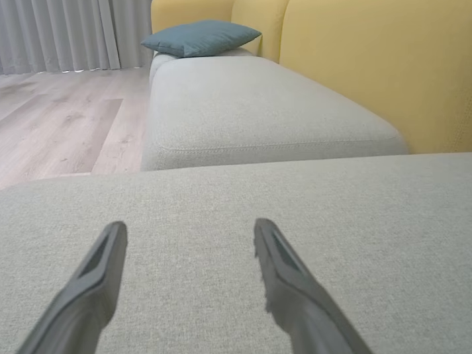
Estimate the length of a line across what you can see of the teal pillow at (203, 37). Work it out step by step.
Physical size ≈ 64.4 cm
Endpoints: (141, 42), (260, 34)
Size in pixels = sqrt((260 - 141)^2 + (42 - 34)^2) = 119 px
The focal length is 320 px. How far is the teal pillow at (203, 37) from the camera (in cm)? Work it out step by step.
Depth = focal length * physical size / size in pixels = 320 * 64.4 / 119 = 173.2 cm
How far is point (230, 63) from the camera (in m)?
1.297
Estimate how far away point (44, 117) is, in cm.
201.0
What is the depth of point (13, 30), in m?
3.255
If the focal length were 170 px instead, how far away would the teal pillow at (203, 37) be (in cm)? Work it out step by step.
Depth = focal length * physical size / size in pixels = 170 * 64.4 / 119 = 92.0 cm
